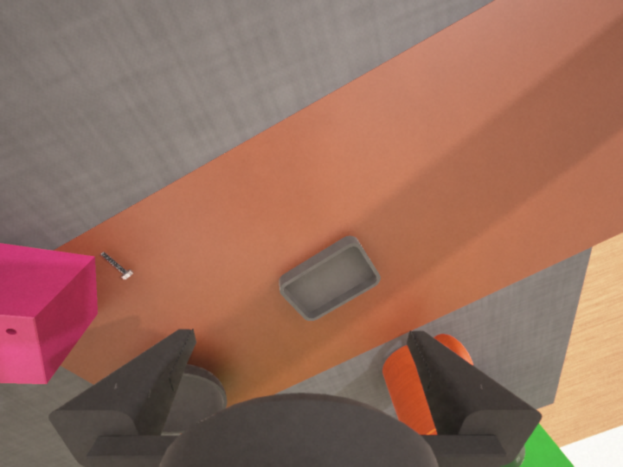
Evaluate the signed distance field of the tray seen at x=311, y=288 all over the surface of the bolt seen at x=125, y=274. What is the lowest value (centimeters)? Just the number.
10.0
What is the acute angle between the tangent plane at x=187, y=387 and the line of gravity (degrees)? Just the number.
90
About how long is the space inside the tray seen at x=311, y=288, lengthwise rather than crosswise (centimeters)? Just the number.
6.5
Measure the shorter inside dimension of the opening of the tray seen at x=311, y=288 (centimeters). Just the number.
4.2
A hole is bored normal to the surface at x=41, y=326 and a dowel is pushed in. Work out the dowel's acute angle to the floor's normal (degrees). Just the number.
90
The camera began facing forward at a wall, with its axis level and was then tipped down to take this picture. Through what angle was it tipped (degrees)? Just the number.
60
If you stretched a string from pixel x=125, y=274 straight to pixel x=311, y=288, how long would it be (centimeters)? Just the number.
13.0
